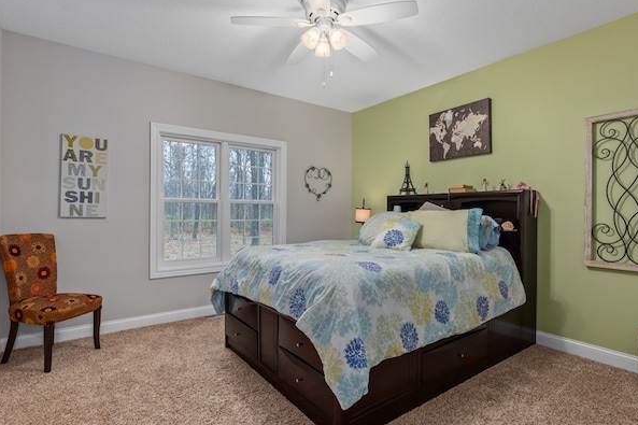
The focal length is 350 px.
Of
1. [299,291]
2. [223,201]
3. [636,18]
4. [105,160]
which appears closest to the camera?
[299,291]

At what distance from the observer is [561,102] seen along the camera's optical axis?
2.85 meters

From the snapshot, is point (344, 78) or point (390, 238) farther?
point (344, 78)

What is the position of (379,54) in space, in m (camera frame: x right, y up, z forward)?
(0.51, 1.33, 2.90)

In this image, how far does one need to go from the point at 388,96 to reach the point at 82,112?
3254 millimetres

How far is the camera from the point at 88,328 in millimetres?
3150

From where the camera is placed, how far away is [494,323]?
2.54 metres

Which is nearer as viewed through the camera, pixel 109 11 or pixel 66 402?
pixel 66 402

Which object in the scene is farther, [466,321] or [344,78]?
[344,78]

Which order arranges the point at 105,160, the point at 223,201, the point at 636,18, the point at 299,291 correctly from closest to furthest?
the point at 299,291, the point at 636,18, the point at 105,160, the point at 223,201

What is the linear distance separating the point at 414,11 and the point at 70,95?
9.67ft

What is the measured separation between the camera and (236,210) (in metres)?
4.16

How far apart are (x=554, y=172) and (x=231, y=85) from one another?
3342mm

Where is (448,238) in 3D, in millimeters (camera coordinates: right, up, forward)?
(996, -198, 2671)

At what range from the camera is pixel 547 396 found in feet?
6.97

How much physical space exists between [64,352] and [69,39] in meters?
2.57

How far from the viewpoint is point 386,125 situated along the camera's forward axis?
14.7 ft

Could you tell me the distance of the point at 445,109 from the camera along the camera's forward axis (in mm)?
3727

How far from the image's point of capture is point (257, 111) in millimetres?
4152

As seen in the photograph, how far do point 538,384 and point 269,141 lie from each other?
11.3ft

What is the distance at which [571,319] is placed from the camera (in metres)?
2.81

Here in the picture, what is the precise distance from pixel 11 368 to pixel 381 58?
12.5 feet

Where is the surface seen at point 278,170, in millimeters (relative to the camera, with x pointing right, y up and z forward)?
(-512, 529, 4367)
